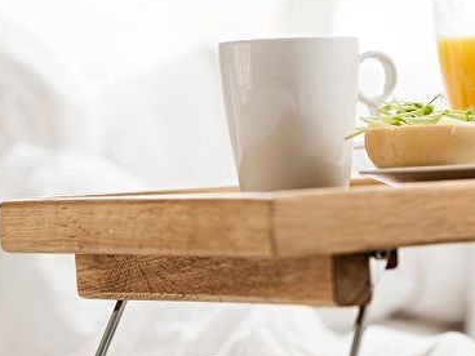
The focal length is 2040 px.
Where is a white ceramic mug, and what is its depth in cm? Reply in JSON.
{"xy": [294, 108], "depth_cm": 123.4}
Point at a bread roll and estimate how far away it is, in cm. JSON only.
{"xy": [457, 145], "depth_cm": 124.4}
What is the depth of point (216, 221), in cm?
110.9
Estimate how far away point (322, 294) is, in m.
1.141
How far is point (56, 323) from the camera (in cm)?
172.2
